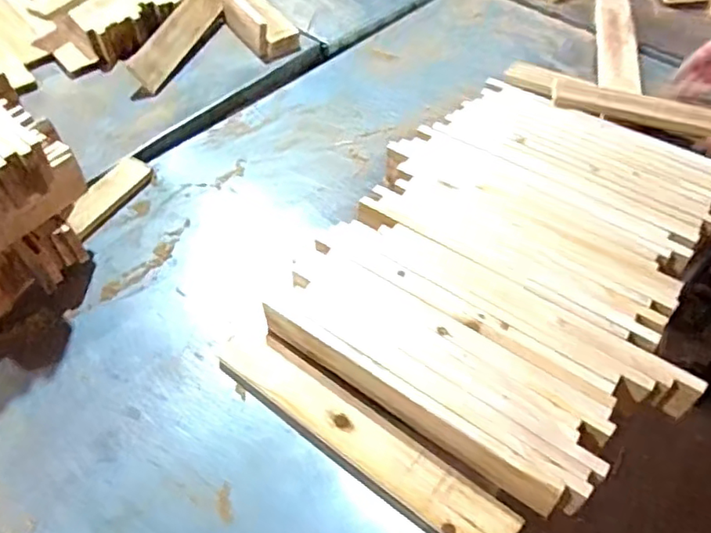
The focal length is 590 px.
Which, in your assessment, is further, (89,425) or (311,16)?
(311,16)

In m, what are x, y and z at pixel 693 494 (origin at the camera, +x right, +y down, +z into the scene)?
(0.879, 0.599, 1.570)

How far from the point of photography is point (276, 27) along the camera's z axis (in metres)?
1.410

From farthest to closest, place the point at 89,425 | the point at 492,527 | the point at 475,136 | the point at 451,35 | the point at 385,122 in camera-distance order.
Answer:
the point at 451,35 → the point at 385,122 → the point at 475,136 → the point at 89,425 → the point at 492,527

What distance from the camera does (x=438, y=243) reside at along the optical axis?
0.993 m

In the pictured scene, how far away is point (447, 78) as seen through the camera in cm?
142.5

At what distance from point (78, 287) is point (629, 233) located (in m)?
0.932

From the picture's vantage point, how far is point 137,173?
3.850ft

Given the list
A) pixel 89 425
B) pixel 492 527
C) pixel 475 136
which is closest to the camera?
pixel 492 527

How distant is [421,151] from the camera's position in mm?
1142

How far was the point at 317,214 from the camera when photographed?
3.722 feet

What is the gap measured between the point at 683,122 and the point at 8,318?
1278 millimetres

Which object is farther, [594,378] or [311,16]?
[311,16]

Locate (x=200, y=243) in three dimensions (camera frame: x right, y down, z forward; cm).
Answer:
(-29.0, -4.1, 107.5)

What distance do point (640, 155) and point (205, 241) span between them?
32.02 inches

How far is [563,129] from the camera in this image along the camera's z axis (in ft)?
3.850

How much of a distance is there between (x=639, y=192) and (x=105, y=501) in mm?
1004

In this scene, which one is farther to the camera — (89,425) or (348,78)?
(348,78)

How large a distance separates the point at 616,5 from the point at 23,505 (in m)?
1.672

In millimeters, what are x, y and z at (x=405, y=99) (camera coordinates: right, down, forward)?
(109, -379, 1385)

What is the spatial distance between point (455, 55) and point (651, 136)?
0.507 meters

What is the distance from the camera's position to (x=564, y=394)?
2.650ft

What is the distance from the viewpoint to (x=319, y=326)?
91.6cm
